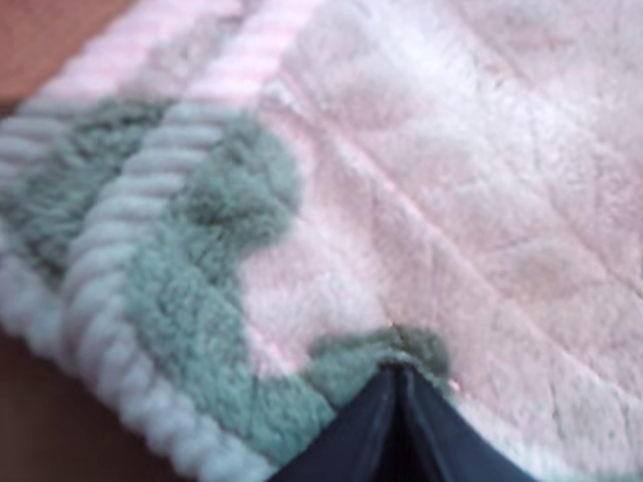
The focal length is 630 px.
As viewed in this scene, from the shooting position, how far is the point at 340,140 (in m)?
0.137

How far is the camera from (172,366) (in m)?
0.124

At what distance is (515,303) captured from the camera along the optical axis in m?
0.136

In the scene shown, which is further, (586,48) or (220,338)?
(586,48)

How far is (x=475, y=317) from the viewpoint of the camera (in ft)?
0.440

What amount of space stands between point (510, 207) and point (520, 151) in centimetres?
1.4

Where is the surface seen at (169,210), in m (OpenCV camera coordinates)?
(-0.030, -0.006, 0.130)

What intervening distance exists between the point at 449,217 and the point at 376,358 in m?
0.035

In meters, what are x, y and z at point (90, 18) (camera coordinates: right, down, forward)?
(-0.048, -0.046, 0.139)

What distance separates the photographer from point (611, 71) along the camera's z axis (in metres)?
0.148

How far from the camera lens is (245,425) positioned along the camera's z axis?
12.3 cm

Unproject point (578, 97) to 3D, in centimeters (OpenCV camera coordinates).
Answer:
(6.0, -3.4, 14.6)

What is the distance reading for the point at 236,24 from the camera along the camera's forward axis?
0.139 metres

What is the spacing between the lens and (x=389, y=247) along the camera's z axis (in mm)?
135

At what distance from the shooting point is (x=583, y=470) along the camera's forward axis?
13.1 centimetres

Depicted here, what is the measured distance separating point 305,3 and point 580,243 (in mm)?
82

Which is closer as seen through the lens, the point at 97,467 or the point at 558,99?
the point at 97,467

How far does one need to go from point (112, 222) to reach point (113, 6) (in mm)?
48

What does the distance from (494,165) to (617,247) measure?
1.36 inches

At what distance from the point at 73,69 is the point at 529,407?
0.386 ft
